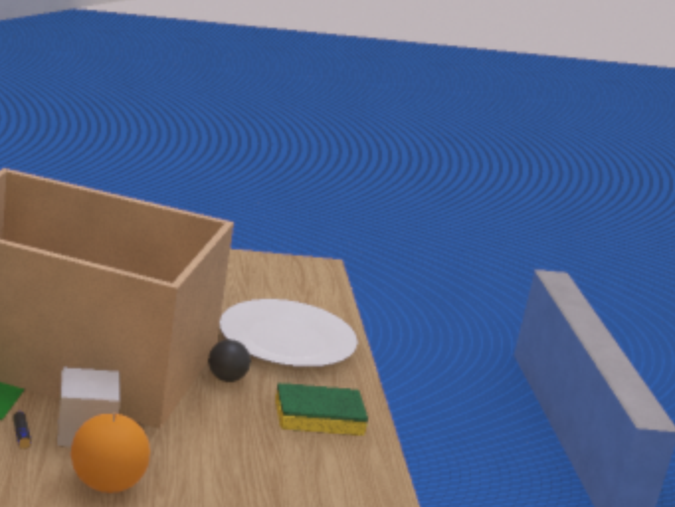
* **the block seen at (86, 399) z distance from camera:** 1.22 meters
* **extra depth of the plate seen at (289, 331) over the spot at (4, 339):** 0.25 meters
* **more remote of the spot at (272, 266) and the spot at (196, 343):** the spot at (272, 266)
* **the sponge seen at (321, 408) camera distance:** 1.35 meters
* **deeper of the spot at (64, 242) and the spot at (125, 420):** the spot at (64, 242)
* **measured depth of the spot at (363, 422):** 1.36 meters
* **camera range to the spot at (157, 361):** 1.27 meters
